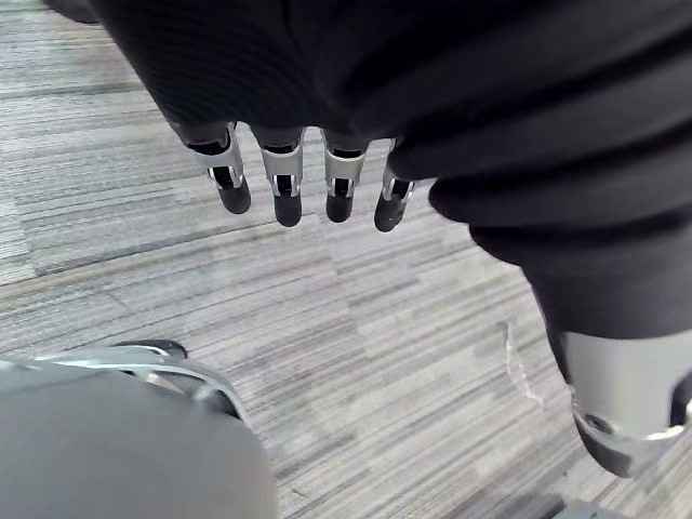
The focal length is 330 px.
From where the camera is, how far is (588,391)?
0.122 metres

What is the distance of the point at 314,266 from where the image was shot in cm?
62.3

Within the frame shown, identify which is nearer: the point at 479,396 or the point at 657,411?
the point at 657,411

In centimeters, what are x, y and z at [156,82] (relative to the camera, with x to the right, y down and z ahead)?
(-4.6, -4.4, 7.6)

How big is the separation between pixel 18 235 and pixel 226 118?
586 millimetres

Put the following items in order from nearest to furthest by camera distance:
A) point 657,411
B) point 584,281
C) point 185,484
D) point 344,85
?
point 344,85, point 584,281, point 657,411, point 185,484

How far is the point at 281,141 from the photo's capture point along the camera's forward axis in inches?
4.74

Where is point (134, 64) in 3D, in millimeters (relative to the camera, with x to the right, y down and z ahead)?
(-50, -46, 74)

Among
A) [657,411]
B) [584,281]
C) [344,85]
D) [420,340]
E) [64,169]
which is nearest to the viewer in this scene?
[344,85]

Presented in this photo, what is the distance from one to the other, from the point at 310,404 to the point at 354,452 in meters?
0.117

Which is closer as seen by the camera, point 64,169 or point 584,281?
point 584,281

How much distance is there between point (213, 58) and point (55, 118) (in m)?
0.659

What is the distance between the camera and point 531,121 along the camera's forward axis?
2.42 inches

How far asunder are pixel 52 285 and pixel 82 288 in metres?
0.036

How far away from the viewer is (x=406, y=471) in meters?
0.611

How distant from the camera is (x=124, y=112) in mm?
553

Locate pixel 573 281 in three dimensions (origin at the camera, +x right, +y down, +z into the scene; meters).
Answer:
(0.060, 0.003, 0.090)

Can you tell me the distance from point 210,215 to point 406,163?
0.563m

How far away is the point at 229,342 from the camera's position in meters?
0.543

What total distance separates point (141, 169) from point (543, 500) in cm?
102.6

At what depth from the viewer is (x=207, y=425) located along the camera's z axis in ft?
0.720

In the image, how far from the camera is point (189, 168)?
0.574 m

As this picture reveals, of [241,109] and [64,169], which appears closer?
[241,109]
